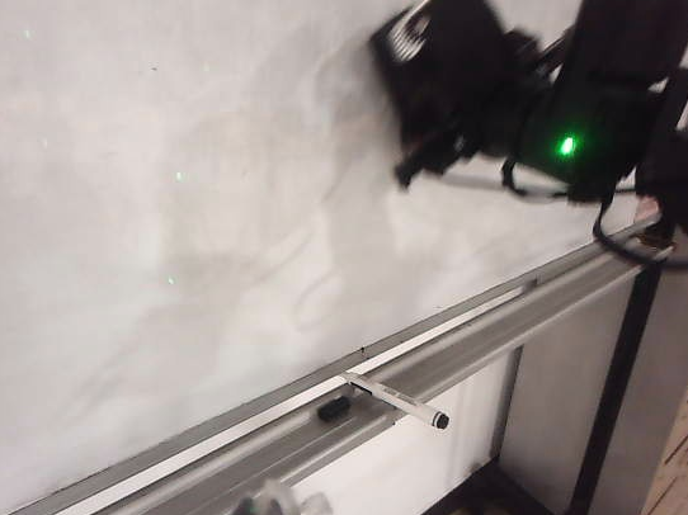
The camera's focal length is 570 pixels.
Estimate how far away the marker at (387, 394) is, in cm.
58.5
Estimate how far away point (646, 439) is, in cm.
145.6
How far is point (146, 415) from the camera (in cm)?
45.7
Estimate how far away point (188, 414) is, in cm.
48.9
